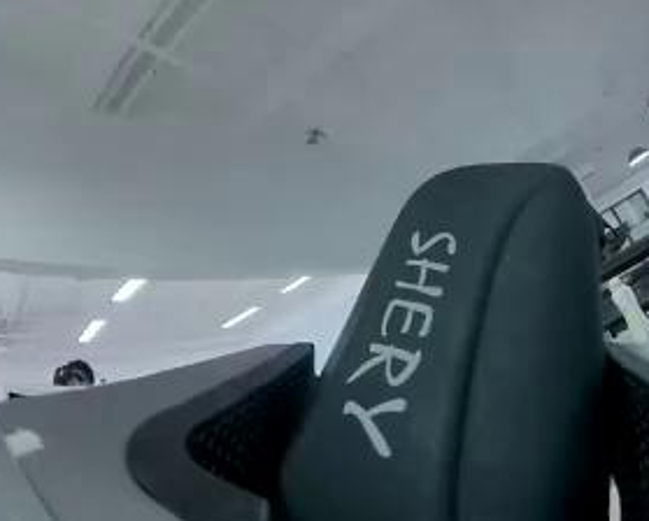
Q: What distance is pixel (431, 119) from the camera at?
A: 4.07 metres
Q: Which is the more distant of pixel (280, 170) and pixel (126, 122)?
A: Pixel (280, 170)
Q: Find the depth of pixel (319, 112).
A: 3.59 metres
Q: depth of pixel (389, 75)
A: 3.30 metres
